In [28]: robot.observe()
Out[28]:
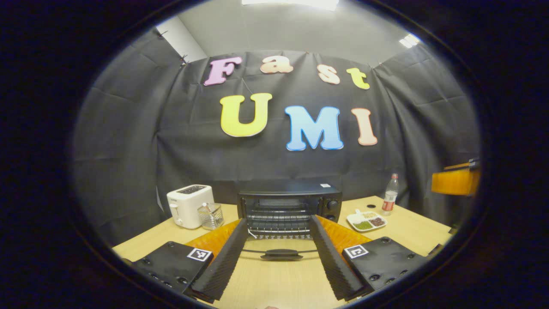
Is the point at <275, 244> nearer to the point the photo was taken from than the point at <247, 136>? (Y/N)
Y
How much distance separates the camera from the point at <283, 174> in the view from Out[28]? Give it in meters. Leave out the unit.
0.812
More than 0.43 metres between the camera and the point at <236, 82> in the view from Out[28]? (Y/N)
Y
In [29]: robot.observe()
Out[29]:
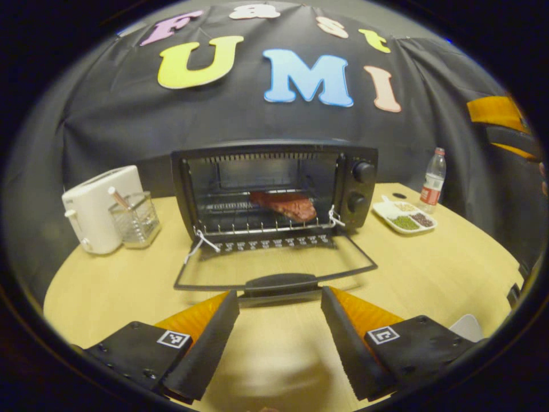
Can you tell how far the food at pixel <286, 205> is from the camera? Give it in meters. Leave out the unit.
0.340
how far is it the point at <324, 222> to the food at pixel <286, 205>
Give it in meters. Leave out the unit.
0.097
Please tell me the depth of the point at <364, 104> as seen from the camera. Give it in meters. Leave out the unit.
0.599
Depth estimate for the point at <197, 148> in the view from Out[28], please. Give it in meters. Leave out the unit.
0.792
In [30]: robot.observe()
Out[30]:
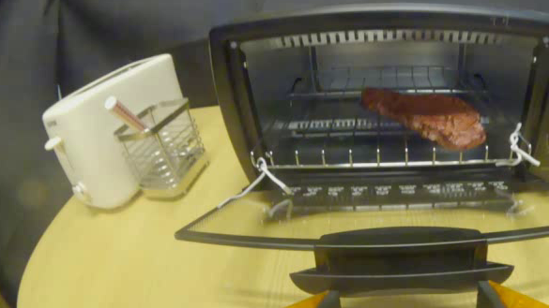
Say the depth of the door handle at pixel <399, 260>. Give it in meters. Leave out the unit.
0.137
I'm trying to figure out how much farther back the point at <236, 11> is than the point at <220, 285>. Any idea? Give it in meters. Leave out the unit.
0.306
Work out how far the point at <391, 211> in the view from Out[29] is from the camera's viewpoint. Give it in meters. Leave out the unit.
0.443
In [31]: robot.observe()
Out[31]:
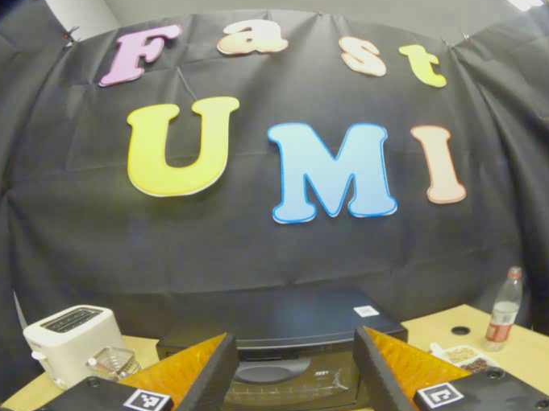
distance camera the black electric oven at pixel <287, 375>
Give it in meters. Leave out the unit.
0.263
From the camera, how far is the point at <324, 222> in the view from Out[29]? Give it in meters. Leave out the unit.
0.367
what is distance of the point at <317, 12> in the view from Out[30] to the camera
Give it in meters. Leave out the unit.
0.203
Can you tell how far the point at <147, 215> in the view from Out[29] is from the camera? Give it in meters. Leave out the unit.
0.356
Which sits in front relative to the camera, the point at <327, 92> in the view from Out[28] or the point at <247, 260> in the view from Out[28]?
point at <247, 260> in the view from Out[28]
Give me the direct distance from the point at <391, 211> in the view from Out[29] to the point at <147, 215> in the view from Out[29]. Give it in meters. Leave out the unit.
0.638
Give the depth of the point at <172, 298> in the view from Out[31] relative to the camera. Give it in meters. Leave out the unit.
0.636
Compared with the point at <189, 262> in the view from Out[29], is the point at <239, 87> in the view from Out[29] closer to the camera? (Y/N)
N
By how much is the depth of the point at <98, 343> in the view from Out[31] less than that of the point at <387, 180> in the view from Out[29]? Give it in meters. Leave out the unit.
0.371
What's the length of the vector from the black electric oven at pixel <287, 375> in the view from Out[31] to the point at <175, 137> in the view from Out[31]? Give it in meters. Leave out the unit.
0.723
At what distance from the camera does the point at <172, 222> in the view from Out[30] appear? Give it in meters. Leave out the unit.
0.362
